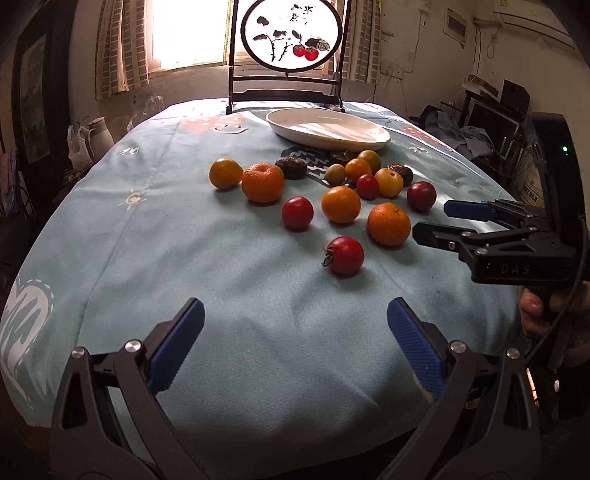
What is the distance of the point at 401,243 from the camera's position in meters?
0.203

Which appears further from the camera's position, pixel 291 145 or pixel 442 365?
pixel 291 145

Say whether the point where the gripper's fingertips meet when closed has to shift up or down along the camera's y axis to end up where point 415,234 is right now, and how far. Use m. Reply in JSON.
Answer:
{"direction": "up", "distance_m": 0.035}

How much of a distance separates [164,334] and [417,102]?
180.0 cm

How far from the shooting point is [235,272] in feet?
0.555

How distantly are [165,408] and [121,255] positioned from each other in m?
0.144

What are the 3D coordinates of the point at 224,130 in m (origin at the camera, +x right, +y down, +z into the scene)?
(-0.148, -0.217, 0.425)

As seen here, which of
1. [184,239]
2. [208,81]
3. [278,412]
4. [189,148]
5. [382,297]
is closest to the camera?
[278,412]

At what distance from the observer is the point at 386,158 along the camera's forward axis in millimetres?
380

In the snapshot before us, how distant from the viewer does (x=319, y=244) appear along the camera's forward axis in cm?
20.4

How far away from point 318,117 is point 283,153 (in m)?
0.240

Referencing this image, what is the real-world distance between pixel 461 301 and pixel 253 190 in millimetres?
223

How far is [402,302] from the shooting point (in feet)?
0.329

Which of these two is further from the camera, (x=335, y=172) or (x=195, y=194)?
(x=335, y=172)

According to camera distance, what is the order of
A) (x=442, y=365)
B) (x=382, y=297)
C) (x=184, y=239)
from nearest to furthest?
(x=442, y=365) → (x=382, y=297) → (x=184, y=239)

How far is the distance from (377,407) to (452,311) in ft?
0.321

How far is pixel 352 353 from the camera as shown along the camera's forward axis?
120 millimetres

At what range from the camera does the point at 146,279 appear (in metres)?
0.152

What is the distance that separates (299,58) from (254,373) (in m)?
0.752

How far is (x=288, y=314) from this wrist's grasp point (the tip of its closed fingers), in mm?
22

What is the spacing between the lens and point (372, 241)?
212mm

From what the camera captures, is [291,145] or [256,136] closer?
[291,145]

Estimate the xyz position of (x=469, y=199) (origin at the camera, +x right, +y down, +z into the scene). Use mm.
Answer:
(298, -59, 299)

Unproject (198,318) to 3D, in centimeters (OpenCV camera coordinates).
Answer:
(-4.9, 4.3, 10.2)

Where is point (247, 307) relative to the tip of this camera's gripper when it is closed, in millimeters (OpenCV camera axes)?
(-32, 15, 15)

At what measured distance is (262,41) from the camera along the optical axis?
49.9cm

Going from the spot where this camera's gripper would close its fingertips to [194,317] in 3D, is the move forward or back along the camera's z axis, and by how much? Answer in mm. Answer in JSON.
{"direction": "back", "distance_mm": 33}
